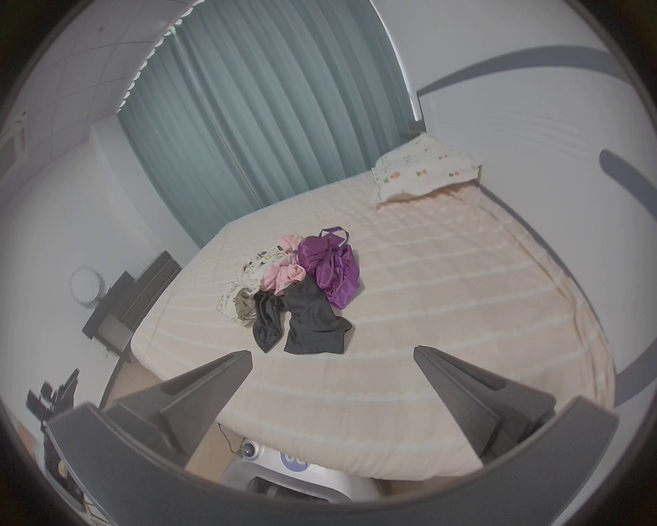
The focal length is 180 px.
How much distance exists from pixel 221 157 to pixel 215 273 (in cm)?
147.3

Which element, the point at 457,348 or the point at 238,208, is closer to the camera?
the point at 457,348

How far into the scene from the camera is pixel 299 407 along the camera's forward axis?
0.27m

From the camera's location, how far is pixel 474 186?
0.52 m

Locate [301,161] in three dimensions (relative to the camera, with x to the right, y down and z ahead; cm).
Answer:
(-25.3, -95.2, 151.8)

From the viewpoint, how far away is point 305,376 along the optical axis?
31.2cm

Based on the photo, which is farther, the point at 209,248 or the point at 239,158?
the point at 239,158

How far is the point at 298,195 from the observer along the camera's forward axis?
137.9 cm

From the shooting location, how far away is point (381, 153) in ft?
4.58

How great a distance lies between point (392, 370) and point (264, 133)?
190.6 centimetres

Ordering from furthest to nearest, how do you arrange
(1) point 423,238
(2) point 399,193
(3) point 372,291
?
1. (2) point 399,193
2. (1) point 423,238
3. (3) point 372,291

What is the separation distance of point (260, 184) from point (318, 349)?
1.86 metres

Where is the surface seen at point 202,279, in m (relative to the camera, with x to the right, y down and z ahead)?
(-0.728, 0.094, 0.892)

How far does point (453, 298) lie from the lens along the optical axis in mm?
309

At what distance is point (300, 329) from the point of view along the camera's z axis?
0.39 meters

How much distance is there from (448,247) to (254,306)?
0.56m

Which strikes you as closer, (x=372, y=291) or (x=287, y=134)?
(x=372, y=291)

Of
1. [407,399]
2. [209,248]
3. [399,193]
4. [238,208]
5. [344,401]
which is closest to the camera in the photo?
[407,399]

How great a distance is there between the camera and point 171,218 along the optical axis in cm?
215.3

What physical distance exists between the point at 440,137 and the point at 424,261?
0.80 metres

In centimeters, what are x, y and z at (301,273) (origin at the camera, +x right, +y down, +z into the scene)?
(-7.1, 2.8, 46.7)

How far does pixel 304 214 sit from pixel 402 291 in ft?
2.46
